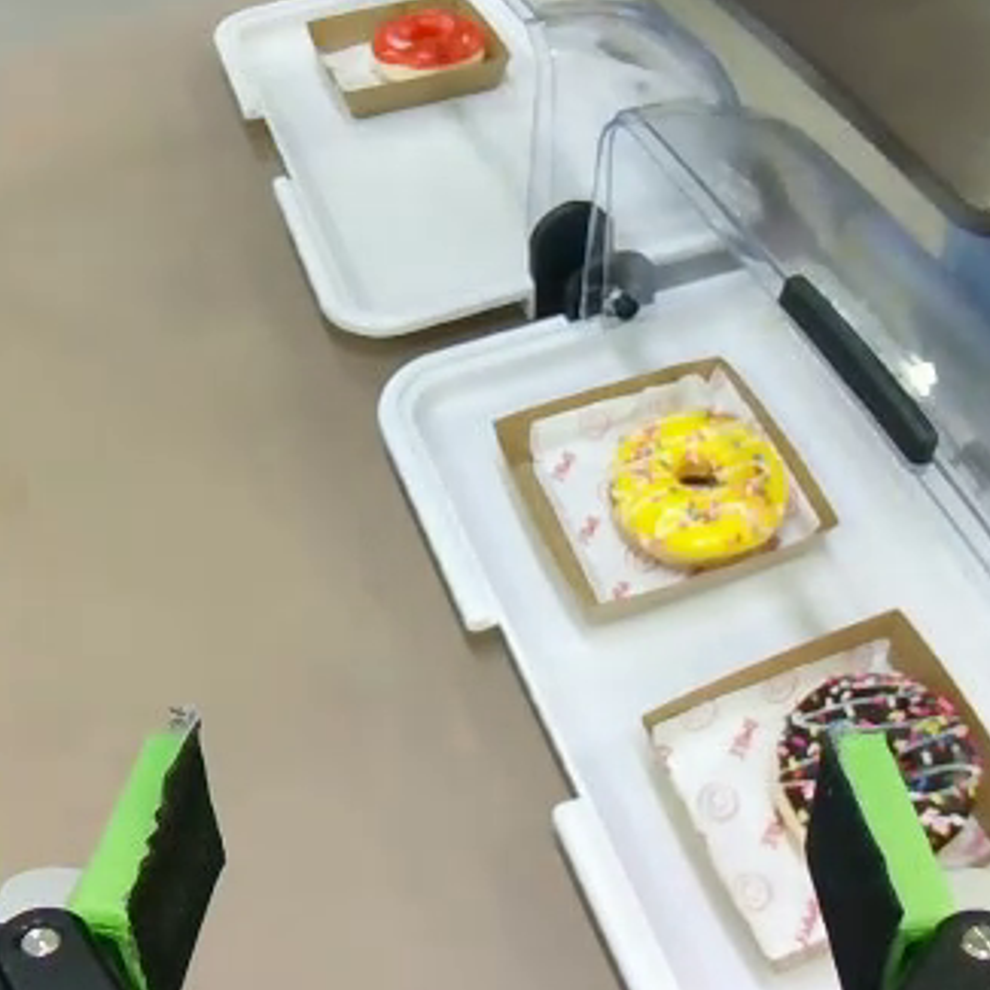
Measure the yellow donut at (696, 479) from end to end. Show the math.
True size ≈ 9.2 cm
Opposite edges: (610, 490), (787, 490)
Apparent size = 787 − 610 = 177 px
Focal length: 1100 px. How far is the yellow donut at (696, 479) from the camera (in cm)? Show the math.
Depth = focal length × true size ÷ apparent size = 1100 × 9.2 ÷ 177 = 57.2 cm
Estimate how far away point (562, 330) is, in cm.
64.1
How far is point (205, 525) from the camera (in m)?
0.598
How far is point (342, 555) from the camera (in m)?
0.578
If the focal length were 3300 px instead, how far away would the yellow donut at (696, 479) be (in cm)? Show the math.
Depth = focal length × true size ÷ apparent size = 3300 × 9.2 ÷ 177 = 171.5 cm
